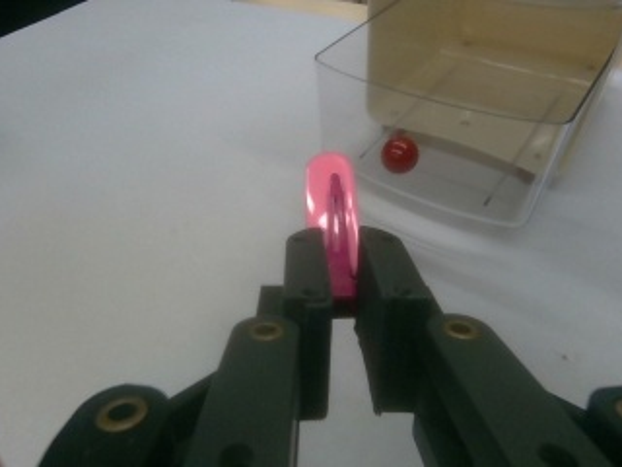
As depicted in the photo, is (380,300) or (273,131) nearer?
(380,300)

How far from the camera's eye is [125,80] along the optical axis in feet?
1.280

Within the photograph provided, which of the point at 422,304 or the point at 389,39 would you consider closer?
the point at 422,304

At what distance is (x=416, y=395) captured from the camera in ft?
0.254

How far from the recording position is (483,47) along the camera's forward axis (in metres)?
0.328

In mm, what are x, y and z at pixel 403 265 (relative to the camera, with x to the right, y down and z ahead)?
(19, 7, 87)

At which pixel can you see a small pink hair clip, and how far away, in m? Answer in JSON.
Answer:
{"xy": [333, 215], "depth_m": 0.118}

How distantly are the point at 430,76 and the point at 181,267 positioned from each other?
0.221 metres

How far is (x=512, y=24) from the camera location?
1.005 feet

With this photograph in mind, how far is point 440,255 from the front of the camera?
0.226 m

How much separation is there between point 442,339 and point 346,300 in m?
0.031

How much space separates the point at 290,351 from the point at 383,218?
0.189 meters

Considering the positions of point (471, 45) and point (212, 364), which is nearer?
point (212, 364)

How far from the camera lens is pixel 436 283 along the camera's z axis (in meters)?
0.215

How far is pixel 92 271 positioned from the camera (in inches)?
9.35

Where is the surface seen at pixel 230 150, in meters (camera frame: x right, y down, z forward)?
(-0.058, -0.060, 0.304)

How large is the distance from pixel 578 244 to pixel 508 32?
0.578 feet

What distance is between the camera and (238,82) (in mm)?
370
